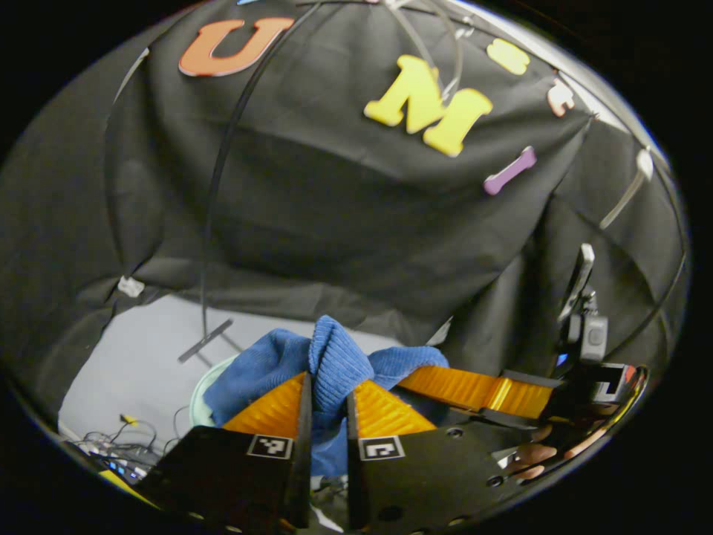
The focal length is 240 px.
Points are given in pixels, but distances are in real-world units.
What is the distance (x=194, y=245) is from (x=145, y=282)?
11.83 inches

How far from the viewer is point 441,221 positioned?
82.5 centimetres

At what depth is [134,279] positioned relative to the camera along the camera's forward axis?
2.005ft

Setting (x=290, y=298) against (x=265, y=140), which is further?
(x=290, y=298)

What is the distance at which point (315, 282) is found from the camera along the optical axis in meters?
1.043

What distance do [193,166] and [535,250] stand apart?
135.5 cm

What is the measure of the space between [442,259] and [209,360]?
1.053m

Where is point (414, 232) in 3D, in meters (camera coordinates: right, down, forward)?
(0.217, -0.144, 0.851)

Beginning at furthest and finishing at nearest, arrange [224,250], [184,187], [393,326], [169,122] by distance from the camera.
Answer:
[393,326] → [224,250] → [184,187] → [169,122]

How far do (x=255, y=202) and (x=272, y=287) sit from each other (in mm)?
481

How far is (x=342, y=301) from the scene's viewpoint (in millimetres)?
1143

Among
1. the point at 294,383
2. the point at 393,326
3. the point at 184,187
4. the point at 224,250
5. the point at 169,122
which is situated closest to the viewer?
the point at 294,383

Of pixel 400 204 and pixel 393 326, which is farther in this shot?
pixel 393 326

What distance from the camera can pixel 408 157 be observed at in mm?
631

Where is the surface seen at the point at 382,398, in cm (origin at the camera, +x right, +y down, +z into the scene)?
(1.6, 8.0, 11.0)

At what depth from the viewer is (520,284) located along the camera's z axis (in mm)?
936

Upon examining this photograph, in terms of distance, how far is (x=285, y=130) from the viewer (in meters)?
0.519

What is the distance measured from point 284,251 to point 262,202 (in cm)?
23.3

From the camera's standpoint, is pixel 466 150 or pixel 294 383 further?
pixel 466 150

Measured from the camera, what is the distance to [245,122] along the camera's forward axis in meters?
0.470

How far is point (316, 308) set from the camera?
114.2 centimetres

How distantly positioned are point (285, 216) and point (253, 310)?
594 millimetres

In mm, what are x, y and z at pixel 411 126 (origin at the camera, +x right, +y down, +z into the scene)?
(169, -456, 558)
